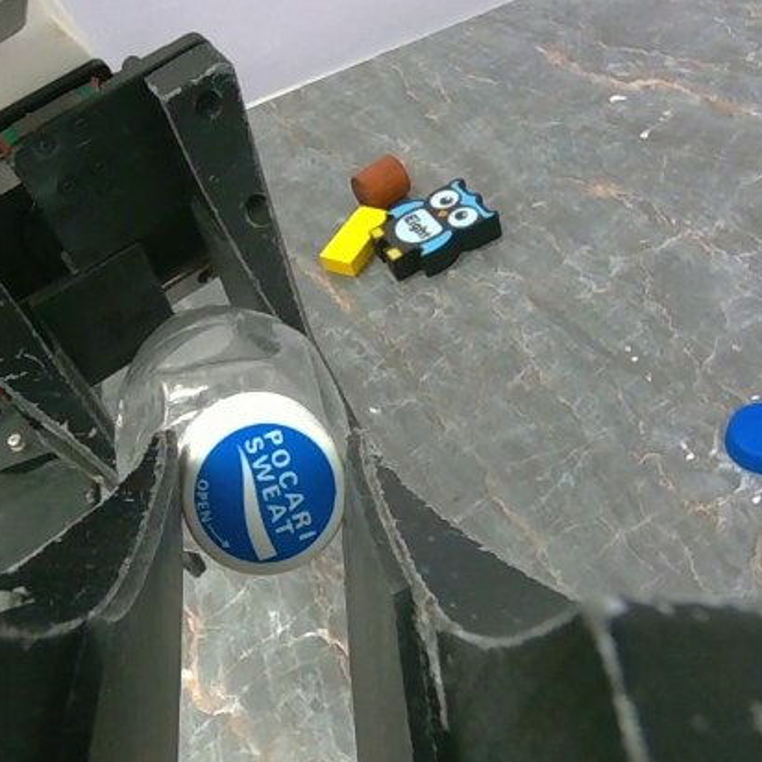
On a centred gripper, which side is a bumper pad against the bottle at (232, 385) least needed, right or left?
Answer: right
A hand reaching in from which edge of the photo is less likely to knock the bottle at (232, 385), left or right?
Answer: right
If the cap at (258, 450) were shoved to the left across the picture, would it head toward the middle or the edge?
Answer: the edge
